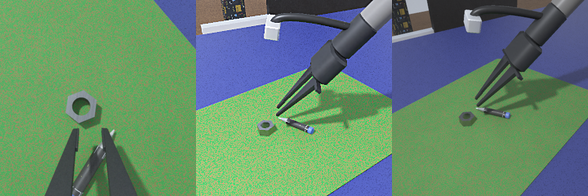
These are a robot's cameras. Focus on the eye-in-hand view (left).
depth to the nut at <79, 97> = 0.203 m
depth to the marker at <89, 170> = 0.191 m
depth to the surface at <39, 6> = 0.237 m
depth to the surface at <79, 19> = 0.239 m
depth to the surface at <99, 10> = 0.244 m
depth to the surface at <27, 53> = 0.224 m
